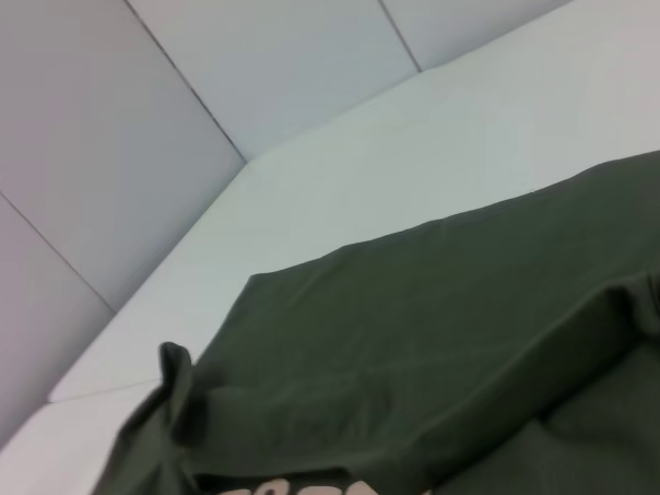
Distance of the grey wall panels at (x=117, y=125) from camera < 54 centimeters? Answer yes or no.
No
Tell me which of the spot at pixel (x=50, y=13) and the spot at pixel (x=350, y=271) sits nearer to the lens.
spot at pixel (x=350, y=271)
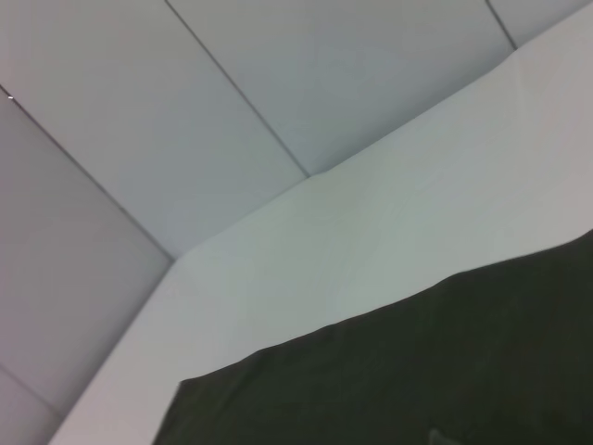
Distance of the shirt at (x=399, y=370) from camera < 94 centimeters? Answer yes or no.
Yes
Tell me which of the spot at pixel (x=87, y=245) and the spot at pixel (x=170, y=425) sits nearer to the lens.
spot at pixel (x=170, y=425)
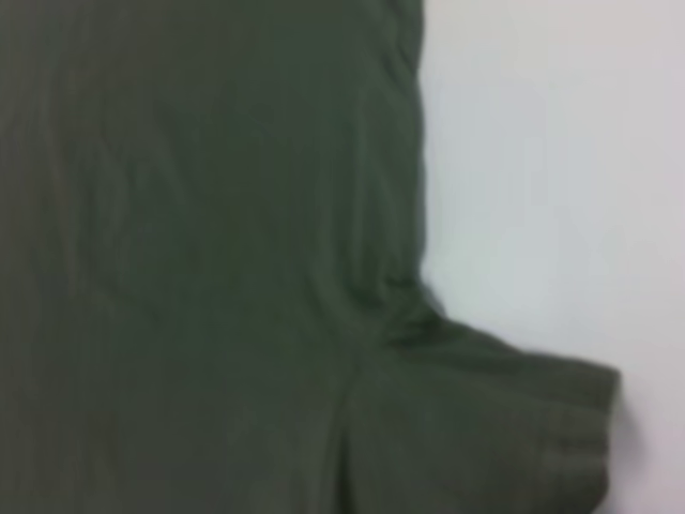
Distance of the spot at pixel (x=278, y=265) from camera < 20 centimeters? Answer yes or no.
No
Tell me which of the sleeve at (x=492, y=428) and the spot at pixel (x=358, y=192) sits nearer to the lens.
sleeve at (x=492, y=428)
